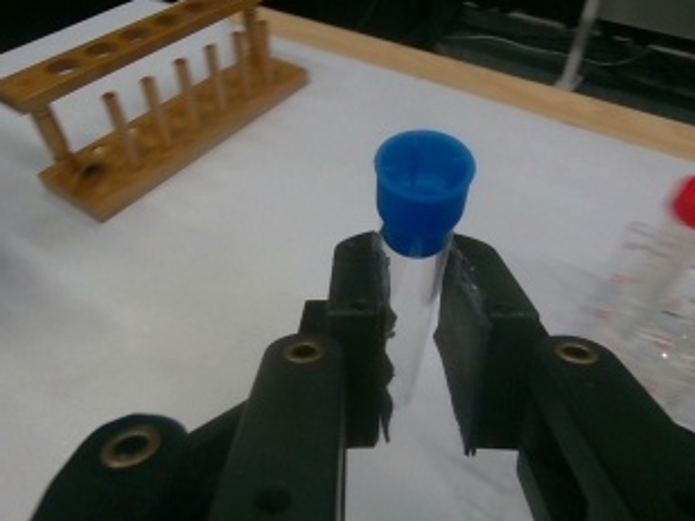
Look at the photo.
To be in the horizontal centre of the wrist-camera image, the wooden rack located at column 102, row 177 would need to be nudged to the right.
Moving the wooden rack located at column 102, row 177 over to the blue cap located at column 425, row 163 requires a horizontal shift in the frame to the right.
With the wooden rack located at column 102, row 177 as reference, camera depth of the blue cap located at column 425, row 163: closer.
